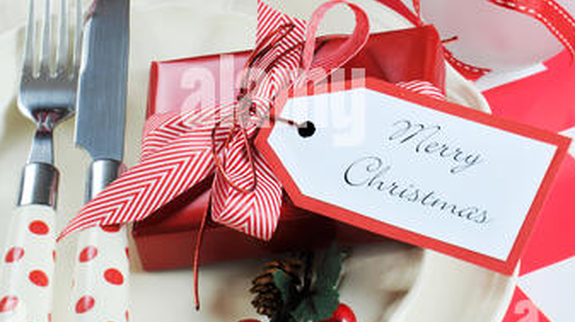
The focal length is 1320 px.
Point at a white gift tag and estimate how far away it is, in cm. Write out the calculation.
Position in the image: (413, 169)
Opposite edges: (260, 132), (543, 200)
Size in the image = √((543 - 260)² + (200 - 132)²) = 291 px
Actual size ≈ 11.7 cm
Depth = focal length · actual size / size in the image = 1320 · 11.7 / 291 = 53.1 cm
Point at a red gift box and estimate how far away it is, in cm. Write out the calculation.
Position in the image: (294, 224)
Opposite edges: (140, 254), (430, 26)
Size in the image = √((430 - 140)² + (254 - 26)²) = 369 px
Actual size ≈ 15.9 cm
Depth = focal length · actual size / size in the image = 1320 · 15.9 / 369 = 56.9 cm
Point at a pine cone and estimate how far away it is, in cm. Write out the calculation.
Position in the image: (268, 285)
Opposite edges: (256, 310), (294, 258)
Size in the image = √((294 - 256)² + (310 - 258)²) = 64 px
Actual size ≈ 2.7 cm
Depth = focal length · actual size / size in the image = 1320 · 2.7 / 64 = 55.7 cm
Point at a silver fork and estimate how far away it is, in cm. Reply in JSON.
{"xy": [36, 181], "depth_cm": 57.2}
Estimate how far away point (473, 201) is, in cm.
52.6
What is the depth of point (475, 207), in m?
0.525
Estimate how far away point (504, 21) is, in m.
0.608
